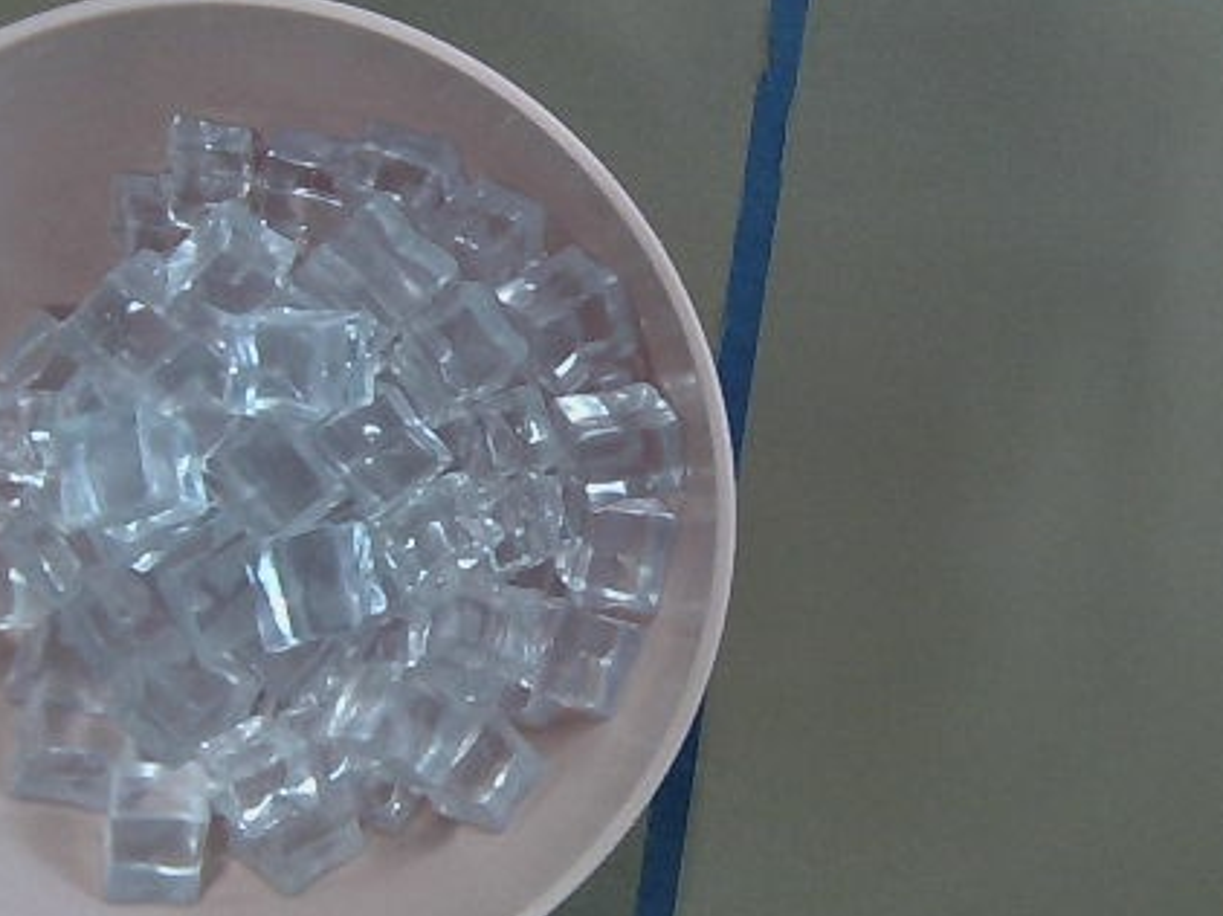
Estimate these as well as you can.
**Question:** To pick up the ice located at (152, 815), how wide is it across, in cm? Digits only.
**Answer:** 2.2

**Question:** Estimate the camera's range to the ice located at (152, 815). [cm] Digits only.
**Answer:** 30.1

